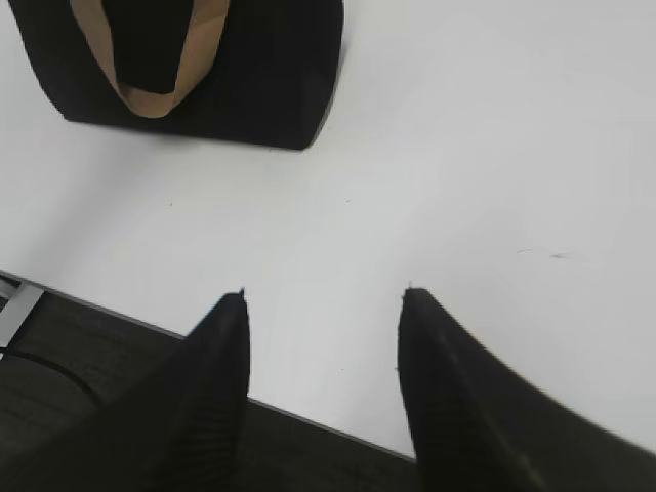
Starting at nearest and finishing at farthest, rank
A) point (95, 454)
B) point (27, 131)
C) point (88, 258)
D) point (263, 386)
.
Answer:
point (95, 454) < point (263, 386) < point (88, 258) < point (27, 131)

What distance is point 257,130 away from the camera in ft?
1.44

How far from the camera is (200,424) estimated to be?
3.01 inches

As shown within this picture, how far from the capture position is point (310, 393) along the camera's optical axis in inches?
13.77

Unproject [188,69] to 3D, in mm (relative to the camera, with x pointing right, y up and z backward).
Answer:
(-110, 122, -390)

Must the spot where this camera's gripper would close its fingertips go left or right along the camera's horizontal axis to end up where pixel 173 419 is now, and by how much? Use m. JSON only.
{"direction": "left", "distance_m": 0.020}

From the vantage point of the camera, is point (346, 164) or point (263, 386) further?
point (346, 164)

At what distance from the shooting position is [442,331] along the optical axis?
9.7 centimetres

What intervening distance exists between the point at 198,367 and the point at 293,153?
0.38m

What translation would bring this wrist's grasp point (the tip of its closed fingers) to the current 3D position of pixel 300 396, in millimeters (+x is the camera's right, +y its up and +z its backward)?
(-19, -91, -227)

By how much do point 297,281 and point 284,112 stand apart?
14.1 cm

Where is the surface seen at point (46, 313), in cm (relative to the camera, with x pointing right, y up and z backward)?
(-71.8, -21.8, -128.5)

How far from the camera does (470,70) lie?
0.50m

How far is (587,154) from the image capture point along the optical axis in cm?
44.7

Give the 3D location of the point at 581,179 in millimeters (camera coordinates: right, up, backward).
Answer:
(215, 41, -434)

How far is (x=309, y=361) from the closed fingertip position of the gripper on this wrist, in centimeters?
25.0

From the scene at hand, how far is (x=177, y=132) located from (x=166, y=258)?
123 millimetres

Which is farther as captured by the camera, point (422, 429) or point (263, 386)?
point (263, 386)

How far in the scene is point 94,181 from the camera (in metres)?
0.44

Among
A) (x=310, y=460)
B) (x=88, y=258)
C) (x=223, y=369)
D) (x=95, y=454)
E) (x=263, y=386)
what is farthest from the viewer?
(x=310, y=460)

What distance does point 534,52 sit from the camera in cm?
50.8

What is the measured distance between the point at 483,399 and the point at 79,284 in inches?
15.13

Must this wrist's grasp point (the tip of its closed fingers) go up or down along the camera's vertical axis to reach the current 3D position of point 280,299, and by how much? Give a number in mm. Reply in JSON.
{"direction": "down", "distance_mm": 30}

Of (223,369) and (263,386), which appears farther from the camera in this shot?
(263,386)

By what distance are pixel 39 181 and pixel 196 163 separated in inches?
5.31

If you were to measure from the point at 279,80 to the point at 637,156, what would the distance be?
1.041ft

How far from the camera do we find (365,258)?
39.9cm
